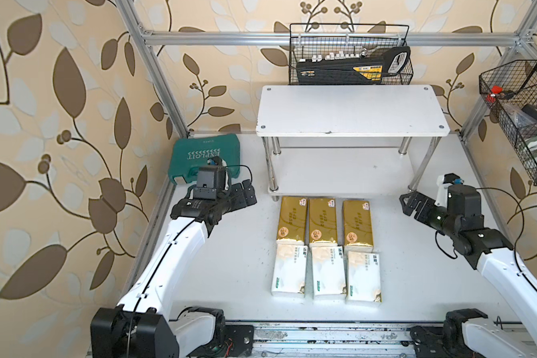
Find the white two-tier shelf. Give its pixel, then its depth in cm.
(373, 139), 122.8 cm
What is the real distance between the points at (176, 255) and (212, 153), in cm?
64.8
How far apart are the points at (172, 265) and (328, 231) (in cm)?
49.6
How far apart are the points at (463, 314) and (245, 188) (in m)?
0.59
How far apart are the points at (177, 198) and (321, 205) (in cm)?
52.0
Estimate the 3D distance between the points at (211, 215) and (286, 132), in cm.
28.7
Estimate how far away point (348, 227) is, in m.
0.89
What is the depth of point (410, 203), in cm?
74.8
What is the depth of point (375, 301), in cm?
77.5
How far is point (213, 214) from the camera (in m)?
0.58
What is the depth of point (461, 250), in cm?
59.4
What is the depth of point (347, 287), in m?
0.81
